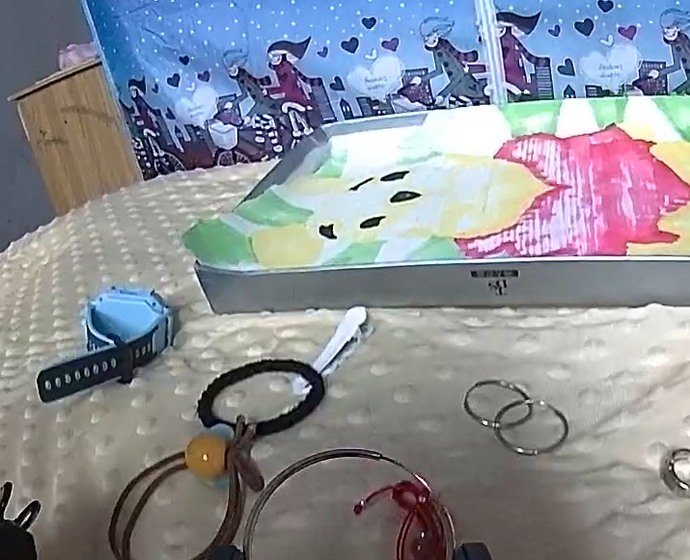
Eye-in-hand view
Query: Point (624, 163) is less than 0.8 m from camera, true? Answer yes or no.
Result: yes
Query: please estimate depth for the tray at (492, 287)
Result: approx. 0.290 m
